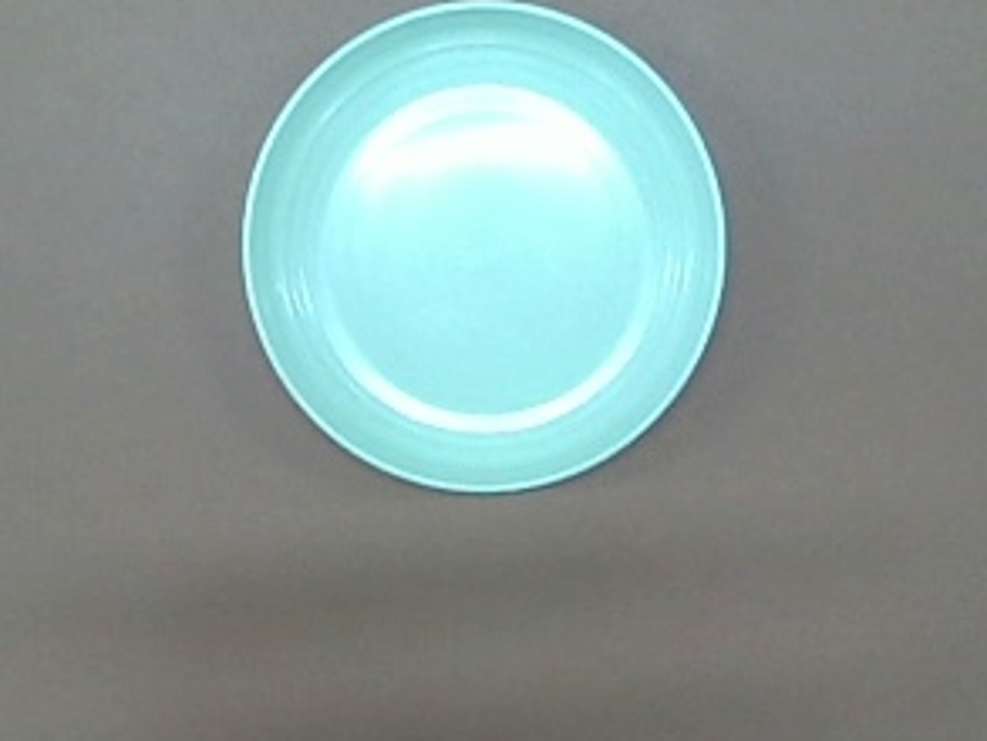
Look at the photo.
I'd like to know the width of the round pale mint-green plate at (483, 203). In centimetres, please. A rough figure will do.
Best guess: 20 cm.
